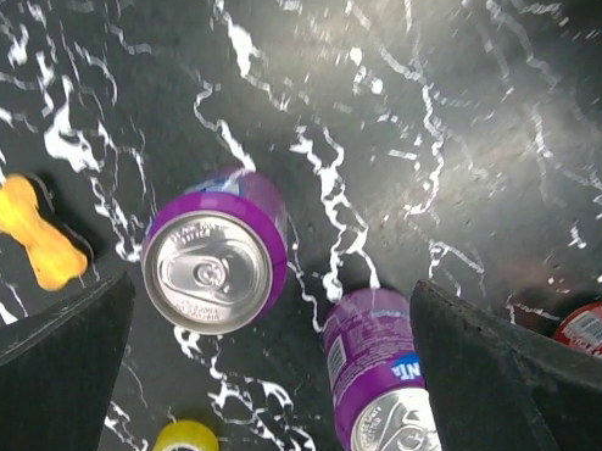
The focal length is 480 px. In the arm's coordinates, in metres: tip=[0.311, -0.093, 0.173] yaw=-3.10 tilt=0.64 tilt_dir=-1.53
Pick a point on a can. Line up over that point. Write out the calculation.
Can: pixel (384, 421)
Where the gripper would land: (270, 239)
Gap right in the image ≈ 0.052 m
Gap up in the image ≈ -0.082 m
Image right, in the arm's axes = (cos(yaw), sin(yaw)) = (cos(-3.10), sin(-3.10)) = (-0.999, -0.042)
Image up, in the arm's axes = (-sin(yaw), cos(yaw)) = (0.042, -0.999)
Move = gap right × image right + gap up × image up = 0.052 × (-0.999, -0.042) + (-0.082) × (0.042, -0.999) = (-0.055, 0.080) m
New position = tip + move = (0.311, -0.093) + (-0.055, 0.080) = (0.256, -0.013) m
Distance to move = √((-0.055)² + 0.080²) = 0.097 m
Lined up before the move (within 0.02 m)? 0.097 ≥ 0.02, so no
